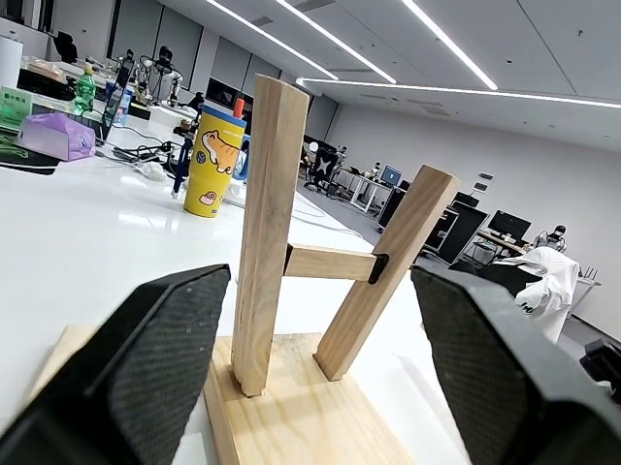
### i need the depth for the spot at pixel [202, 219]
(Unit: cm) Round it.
about 59 centimetres

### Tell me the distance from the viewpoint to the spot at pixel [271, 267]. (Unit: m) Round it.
about 0.19 metres

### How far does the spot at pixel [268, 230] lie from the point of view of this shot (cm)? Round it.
about 18 centimetres

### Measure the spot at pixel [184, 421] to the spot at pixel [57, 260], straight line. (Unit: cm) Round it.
about 35 centimetres

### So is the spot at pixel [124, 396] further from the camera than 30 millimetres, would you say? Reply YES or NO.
YES

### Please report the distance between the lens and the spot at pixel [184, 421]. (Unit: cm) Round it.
about 7 centimetres

